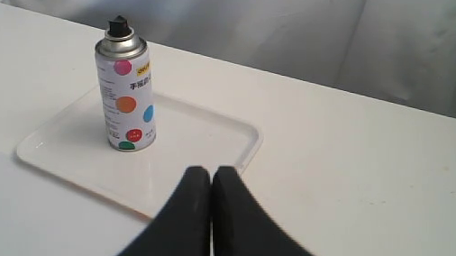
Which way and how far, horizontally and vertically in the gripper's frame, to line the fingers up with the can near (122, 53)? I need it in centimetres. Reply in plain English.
The sideways and vertical offset from the gripper's axis to the can near (122, 53) is 8.3 centimetres to the left and 4.3 centimetres down.

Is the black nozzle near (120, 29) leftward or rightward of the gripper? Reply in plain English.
Compared with the jaws, the black nozzle near (120, 29) is off to the left.

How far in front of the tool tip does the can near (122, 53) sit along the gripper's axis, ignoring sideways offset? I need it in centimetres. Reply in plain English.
To be level with the can near (122, 53), the gripper must still advance 34.8 centimetres.

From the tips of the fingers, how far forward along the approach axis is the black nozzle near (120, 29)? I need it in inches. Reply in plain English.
The approach-axis offset between the TCP and the black nozzle near (120, 29) is 14.2 inches.

